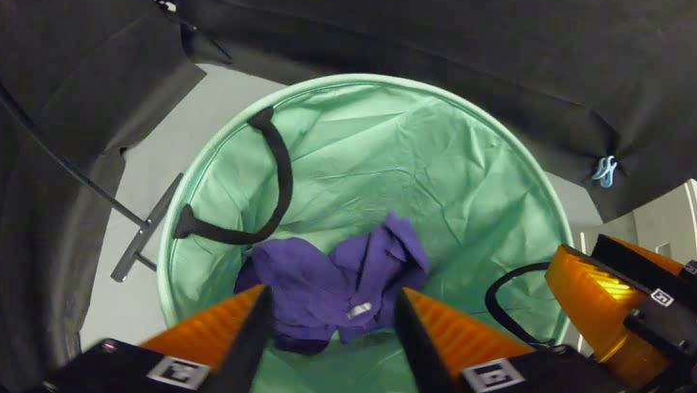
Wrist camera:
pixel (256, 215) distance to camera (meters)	0.28
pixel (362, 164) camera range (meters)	0.38
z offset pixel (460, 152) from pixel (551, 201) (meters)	0.08
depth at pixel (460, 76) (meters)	0.66
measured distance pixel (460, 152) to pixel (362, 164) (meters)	0.13
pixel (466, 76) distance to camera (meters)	0.65
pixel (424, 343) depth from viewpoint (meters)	0.11
